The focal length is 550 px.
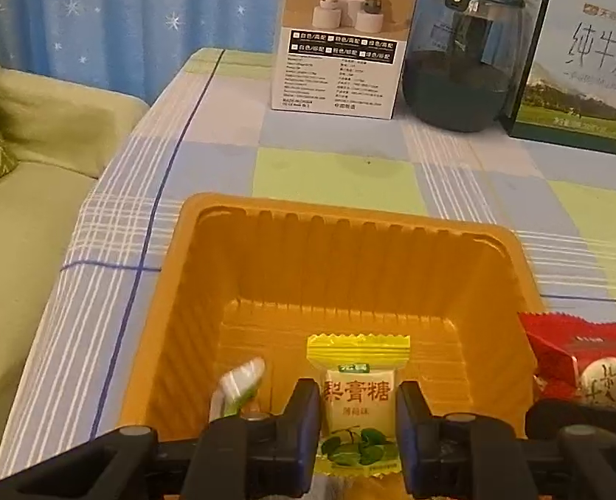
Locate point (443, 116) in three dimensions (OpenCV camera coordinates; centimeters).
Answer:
(14.6, -14.7, 57.8)

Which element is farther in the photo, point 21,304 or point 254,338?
point 21,304

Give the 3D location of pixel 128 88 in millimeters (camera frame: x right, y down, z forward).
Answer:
(-387, -343, 1102)

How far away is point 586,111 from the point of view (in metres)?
0.575

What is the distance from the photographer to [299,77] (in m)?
0.560

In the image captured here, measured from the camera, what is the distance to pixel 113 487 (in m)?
0.075

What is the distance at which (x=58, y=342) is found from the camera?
32.0cm

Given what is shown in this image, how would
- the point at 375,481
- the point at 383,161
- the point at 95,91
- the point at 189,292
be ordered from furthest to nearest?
the point at 95,91, the point at 383,161, the point at 189,292, the point at 375,481

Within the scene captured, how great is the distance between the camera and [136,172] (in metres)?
0.462

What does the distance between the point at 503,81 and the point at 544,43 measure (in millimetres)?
65

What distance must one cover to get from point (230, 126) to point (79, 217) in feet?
0.635

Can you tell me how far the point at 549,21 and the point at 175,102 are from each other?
1.351 ft

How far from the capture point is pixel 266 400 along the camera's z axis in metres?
0.306

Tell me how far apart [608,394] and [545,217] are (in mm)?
342

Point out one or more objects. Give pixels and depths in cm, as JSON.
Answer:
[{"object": "ribbed orange plastic tray", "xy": [353, 246], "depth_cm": 34.5}]

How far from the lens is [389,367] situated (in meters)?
0.160

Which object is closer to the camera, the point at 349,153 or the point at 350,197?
the point at 350,197

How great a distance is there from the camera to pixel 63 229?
911mm
